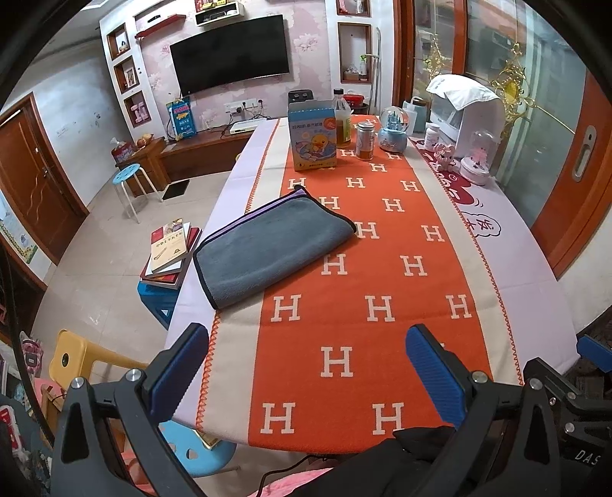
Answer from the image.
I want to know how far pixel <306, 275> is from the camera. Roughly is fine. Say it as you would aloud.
Forty-one centimetres
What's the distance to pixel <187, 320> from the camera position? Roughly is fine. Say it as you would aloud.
Thirty-seven centimetres
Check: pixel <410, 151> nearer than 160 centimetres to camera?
Yes
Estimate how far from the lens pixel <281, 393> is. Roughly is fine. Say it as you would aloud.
Twenty-nine centimetres
